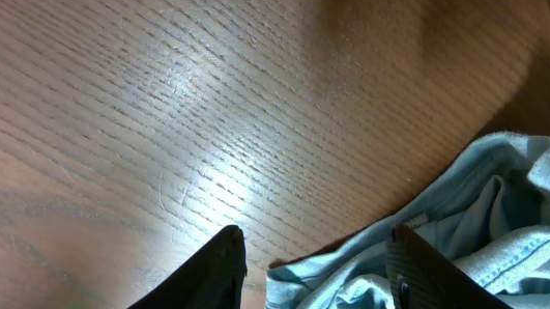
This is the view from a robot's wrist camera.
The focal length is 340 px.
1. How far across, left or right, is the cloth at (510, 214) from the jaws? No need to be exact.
0.09 meters right
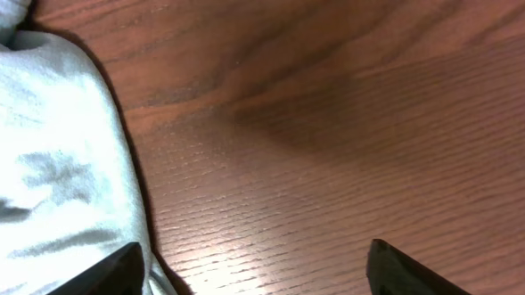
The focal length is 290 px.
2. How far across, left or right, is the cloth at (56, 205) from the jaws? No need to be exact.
0.12 meters left
